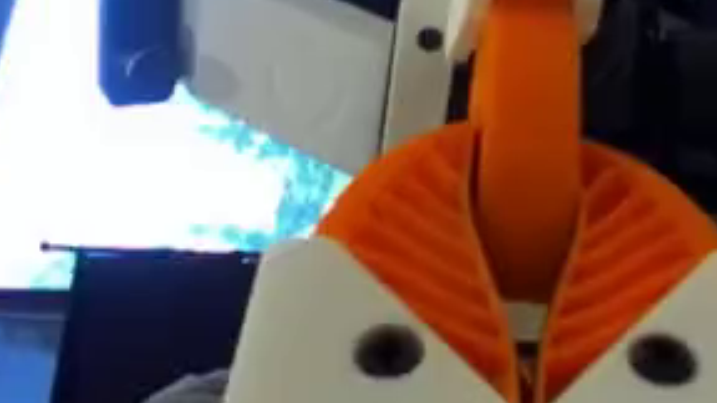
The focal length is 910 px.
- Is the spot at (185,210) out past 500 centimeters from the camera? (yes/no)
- No
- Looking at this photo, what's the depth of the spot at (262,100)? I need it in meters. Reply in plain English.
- The camera sees the spot at (262,100) at a depth of 0.339 meters.
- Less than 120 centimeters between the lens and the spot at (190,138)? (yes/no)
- No
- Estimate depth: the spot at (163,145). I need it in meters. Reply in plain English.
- In this image, the depth of the spot at (163,145) is roughly 2.733 meters.
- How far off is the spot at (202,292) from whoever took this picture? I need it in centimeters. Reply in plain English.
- The camera is separated from the spot at (202,292) by 141.5 centimeters.
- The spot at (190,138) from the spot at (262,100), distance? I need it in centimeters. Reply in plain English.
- Measured point to point, the spot at (190,138) and the spot at (262,100) are 244.1 centimeters apart.
